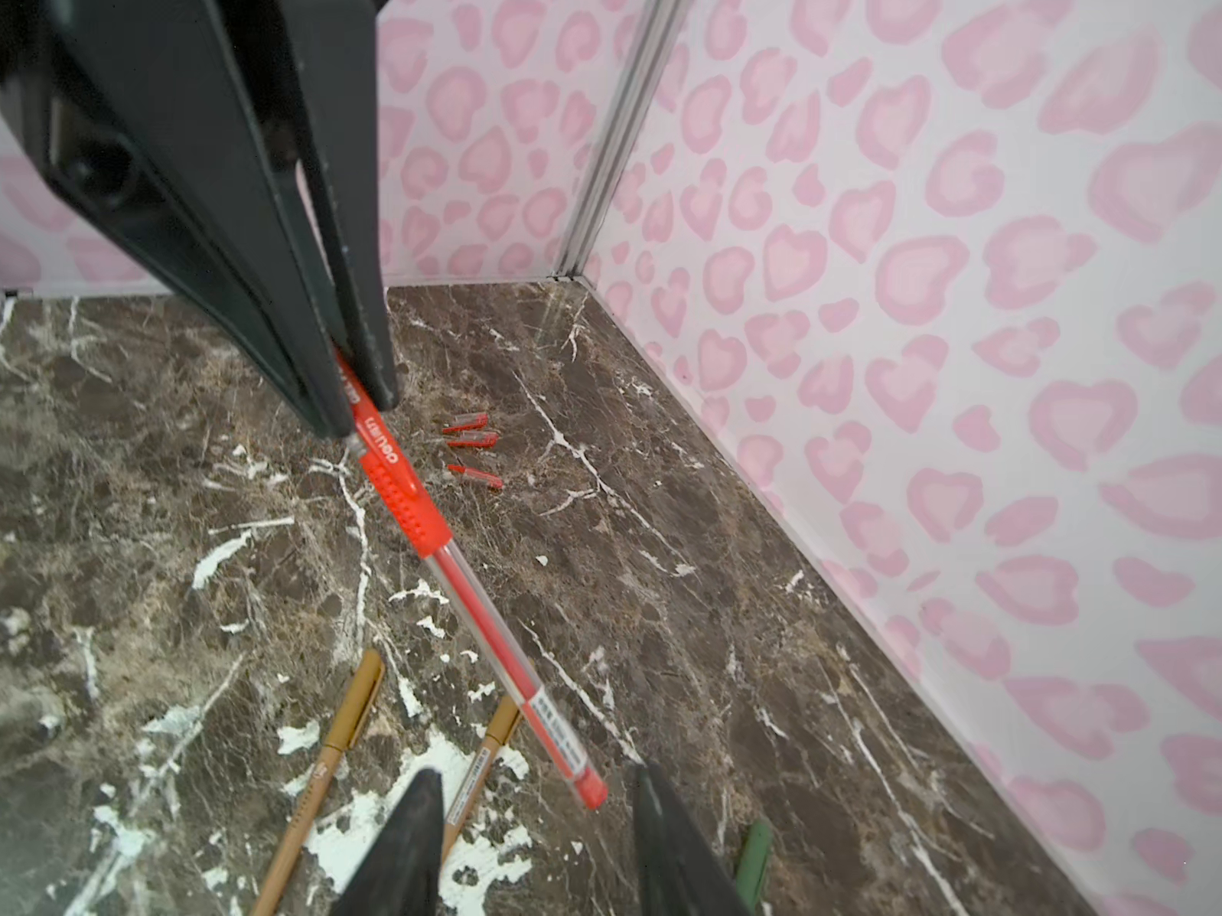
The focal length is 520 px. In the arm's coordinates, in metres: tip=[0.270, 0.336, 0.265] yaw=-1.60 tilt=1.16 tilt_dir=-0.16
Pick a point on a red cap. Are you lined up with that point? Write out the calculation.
Red cap: at (588, 787)
Where the gripper would land if lowered straight down: (391, 853)
Offset right in the picture: about 0.035 m
Offset up in the picture: about 0.004 m
Picture right, in the arm's axes = (cos(yaw), sin(yaw)) = (cos(-1.60), sin(-1.60)) = (-0.029, -1.000)
Picture up, in the arm's axes = (-sin(yaw), cos(yaw)) = (1.000, -0.029)
Move = offset right * picture right + offset up * picture up = 0.035 * (-0.029, -1.000) + 0.004 * (1.000, -0.029) = (0.003, -0.035) m
New position = tip + move = (0.270, 0.336) + (0.003, -0.035) = (0.273, 0.301) m
Length of the move = sqrt(0.003^2 + (-0.035)^2) = 0.035 m
Lined up (within 0.02 m)? 0.035 >= 0.02, so no
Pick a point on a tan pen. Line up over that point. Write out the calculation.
Tan pen: at (349, 722)
Where the gripper would land if lowered straight down: (391, 853)
Offset right in the picture: about -0.036 m
Offset up in the picture: about 0.061 m
Picture right, in the arm's axes = (cos(yaw), sin(yaw)) = (cos(-1.60), sin(-1.60)) = (-0.029, -1.000)
Picture up, in the arm's axes = (-sin(yaw), cos(yaw)) = (1.000, -0.029)
Move = offset right * picture right + offset up * picture up = -0.036 * (-0.029, -1.000) + 0.061 * (1.000, -0.029) = (0.062, 0.034) m
New position = tip + move = (0.270, 0.336) + (0.062, 0.034) = (0.332, 0.370) m
Length of the move = sqrt(0.062^2 + 0.034^2) = 0.071 m
Lined up to begin with (within 0.02 m)? 0.071 >= 0.02, so no
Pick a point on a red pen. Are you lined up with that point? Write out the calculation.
Red pen: at (389, 471)
Where the gripper would land if lowered straight down: (391, 853)
Offset right in the picture: about -0.034 m
Offset up in the picture: about 0.058 m
Picture right, in the arm's axes = (cos(yaw), sin(yaw)) = (cos(-1.60), sin(-1.60)) = (-0.029, -1.000)
Picture up, in the arm's axes = (-sin(yaw), cos(yaw)) = (1.000, -0.029)
Move = offset right * picture right + offset up * picture up = -0.034 * (-0.029, -1.000) + 0.058 * (1.000, -0.029) = (0.059, 0.032) m
New position = tip + move = (0.270, 0.336) + (0.059, 0.032) = (0.329, 0.368) m
Length of the move = sqrt(0.059^2 + 0.032^2) = 0.067 m
Lined up (within 0.02 m)? 0.067 >= 0.02, so no
